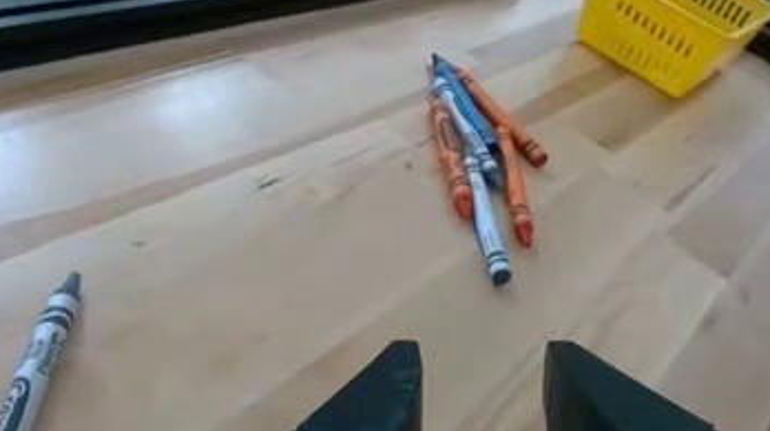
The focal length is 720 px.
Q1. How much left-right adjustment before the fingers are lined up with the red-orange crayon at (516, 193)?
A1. Right by 1.2 inches.

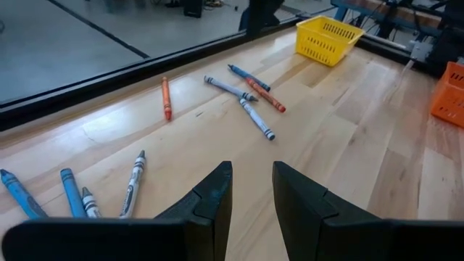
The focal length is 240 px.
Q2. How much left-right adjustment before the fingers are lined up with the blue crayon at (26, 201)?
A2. Left by 6.5 inches.

